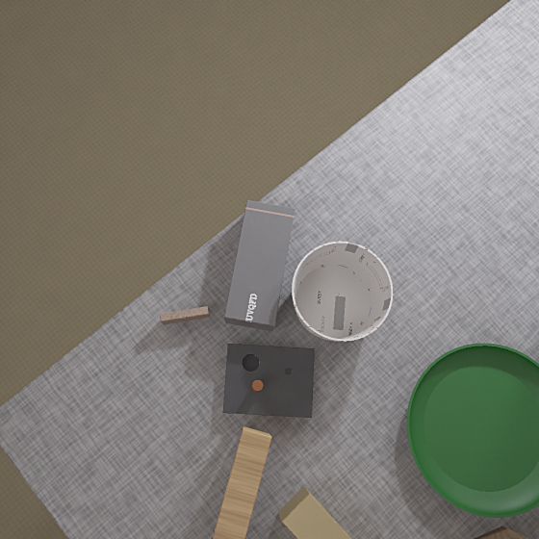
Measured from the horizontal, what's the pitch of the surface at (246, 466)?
about 0°

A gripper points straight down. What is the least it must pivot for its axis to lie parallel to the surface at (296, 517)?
about 90°

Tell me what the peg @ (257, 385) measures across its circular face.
about 0.010 m

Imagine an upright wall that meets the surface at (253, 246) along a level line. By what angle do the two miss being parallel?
about 90°

